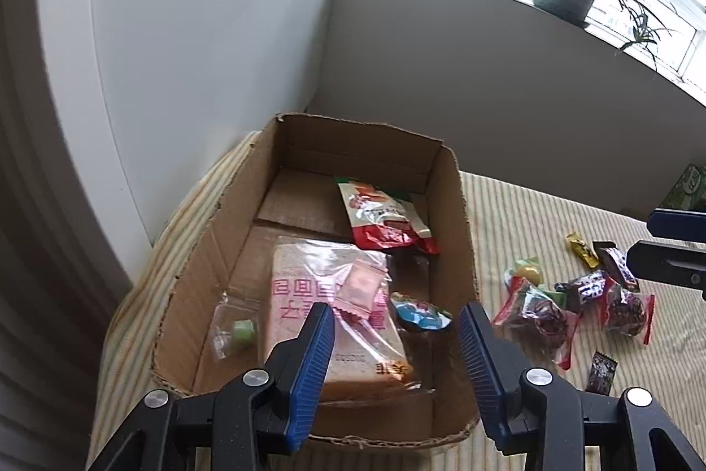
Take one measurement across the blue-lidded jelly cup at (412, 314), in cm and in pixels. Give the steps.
Real span ≈ 3.6 cm
Opposite edges: (392, 308), (447, 325)
Span in pixels = √((447 − 392)² + (325 − 308)²) = 58 px
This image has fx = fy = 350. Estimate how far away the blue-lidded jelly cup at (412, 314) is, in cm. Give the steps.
Distance = focal length × real span ÷ span in pixels = 350 × 3.6 ÷ 58 = 21.7 cm
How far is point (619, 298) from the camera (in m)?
0.27
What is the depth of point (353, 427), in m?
0.18
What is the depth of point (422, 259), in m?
0.29
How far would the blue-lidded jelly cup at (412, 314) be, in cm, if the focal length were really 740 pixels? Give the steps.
Distance = focal length × real span ÷ span in pixels = 740 × 3.6 ÷ 58 = 45.9 cm
